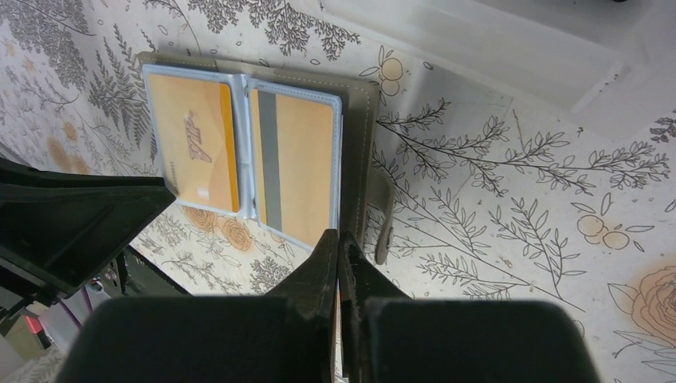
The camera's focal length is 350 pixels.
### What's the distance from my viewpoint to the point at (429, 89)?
5.9 inches.

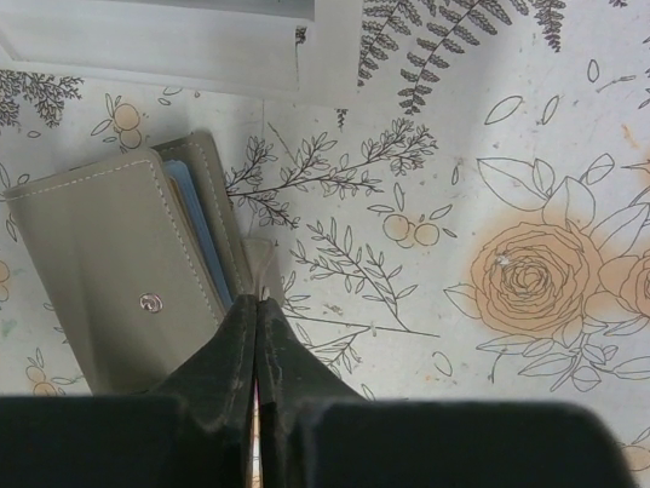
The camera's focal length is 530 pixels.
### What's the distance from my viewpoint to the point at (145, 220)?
6.6 inches.

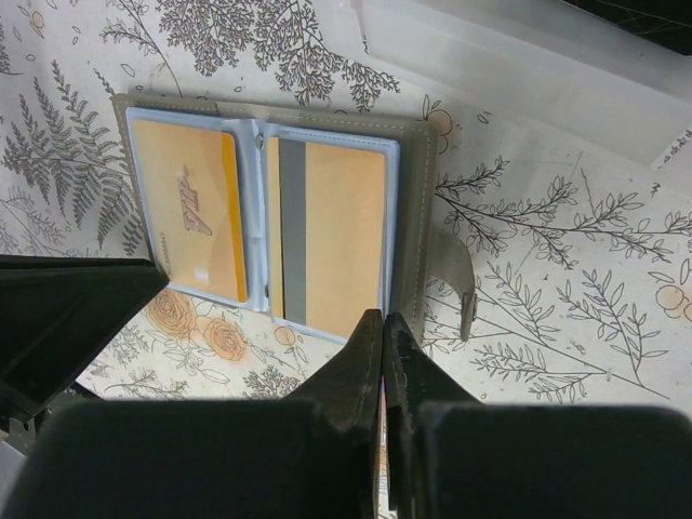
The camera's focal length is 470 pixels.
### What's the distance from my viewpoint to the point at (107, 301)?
9.5 inches.

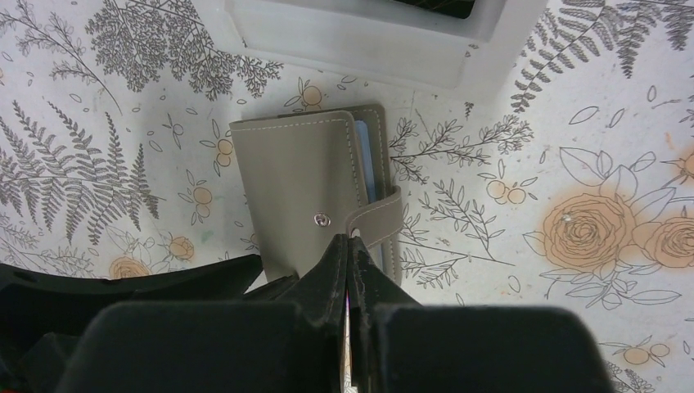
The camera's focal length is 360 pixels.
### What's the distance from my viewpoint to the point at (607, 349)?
7.5 inches.

